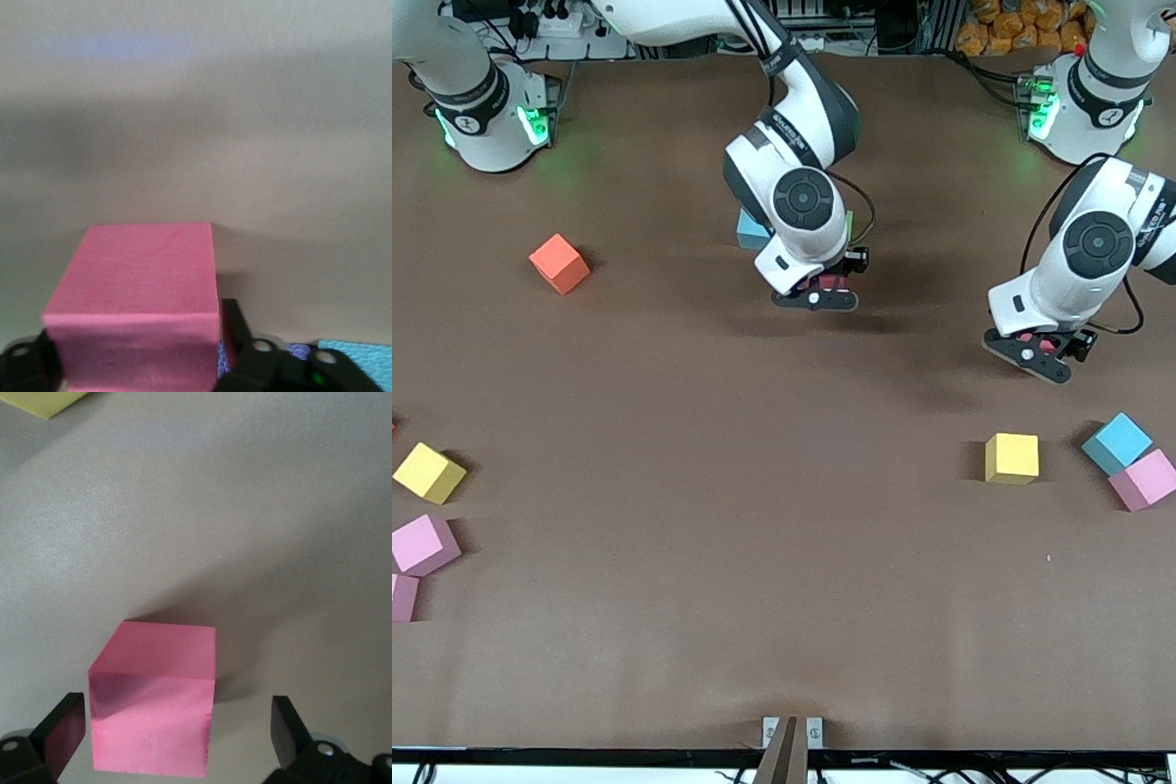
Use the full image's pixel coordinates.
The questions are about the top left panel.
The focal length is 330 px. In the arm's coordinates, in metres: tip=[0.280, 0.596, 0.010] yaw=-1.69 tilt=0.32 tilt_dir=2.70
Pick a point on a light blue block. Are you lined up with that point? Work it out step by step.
Light blue block: at (376, 358)
Spot straight below the gripper: (155, 289)
Offset right in the image ≈ 0.120 m
Offset up in the image ≈ -0.032 m
Image right, in the arm's axes = (cos(yaw), sin(yaw)) = (cos(-1.69), sin(-1.69)) = (-0.119, -0.993)
Image up, in the arm's axes = (-sin(yaw), cos(yaw)) = (0.993, -0.119)
Move = offset right × image right + offset up × image up = 0.120 × (-0.119, -0.993) + (-0.032) × (0.993, -0.119) = (-0.046, -0.115) m
Goal = tip + move = (0.280, 0.596) + (-0.046, -0.115) = (0.234, 0.481) m
Distance to move = √((-0.046)² + (-0.115)²) = 0.124 m
Lined up (within 0.02 m)? 0.124 ≥ 0.02, so no
